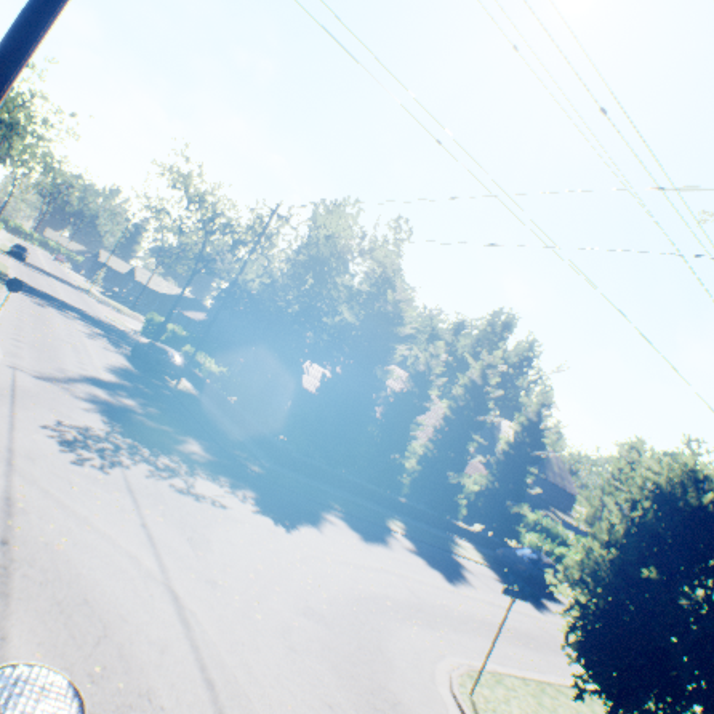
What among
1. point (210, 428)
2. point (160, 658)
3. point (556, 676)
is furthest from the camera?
point (210, 428)

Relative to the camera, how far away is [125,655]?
6808 millimetres

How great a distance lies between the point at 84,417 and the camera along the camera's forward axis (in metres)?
15.0

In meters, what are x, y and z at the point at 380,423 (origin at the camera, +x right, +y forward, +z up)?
(1.13, 28.52, -3.51)

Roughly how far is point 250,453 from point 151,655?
50.4ft

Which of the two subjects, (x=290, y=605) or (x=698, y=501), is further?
(x=290, y=605)

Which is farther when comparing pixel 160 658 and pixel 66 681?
pixel 160 658

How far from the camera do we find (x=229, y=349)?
58.0 m

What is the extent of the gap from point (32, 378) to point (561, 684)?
17872 millimetres

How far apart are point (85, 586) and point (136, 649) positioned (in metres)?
1.31

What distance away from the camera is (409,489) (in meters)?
31.6

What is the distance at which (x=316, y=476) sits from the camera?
24.8 meters

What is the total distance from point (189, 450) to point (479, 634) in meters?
10.6

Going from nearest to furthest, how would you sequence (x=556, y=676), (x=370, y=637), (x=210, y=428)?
(x=370, y=637) → (x=556, y=676) → (x=210, y=428)

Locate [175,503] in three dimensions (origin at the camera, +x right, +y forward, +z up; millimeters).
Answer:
(-4478, 12610, -3533)

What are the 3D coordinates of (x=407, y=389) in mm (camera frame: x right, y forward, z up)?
(2602, 28282, -1675)

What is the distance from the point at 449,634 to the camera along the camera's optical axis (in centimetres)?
1466

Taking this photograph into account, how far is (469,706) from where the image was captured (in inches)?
430

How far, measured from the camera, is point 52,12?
340cm

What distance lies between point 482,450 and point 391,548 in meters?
47.9

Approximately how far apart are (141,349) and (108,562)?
24047 mm

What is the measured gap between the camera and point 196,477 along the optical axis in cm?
1534
